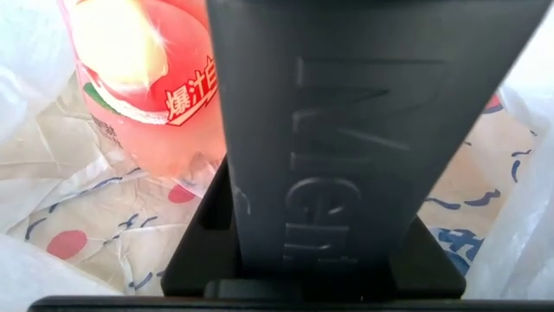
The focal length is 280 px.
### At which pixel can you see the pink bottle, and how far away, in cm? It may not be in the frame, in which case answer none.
x=138, y=78, 9.1cm

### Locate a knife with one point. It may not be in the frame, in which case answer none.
none

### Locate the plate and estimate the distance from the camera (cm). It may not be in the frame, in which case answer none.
none

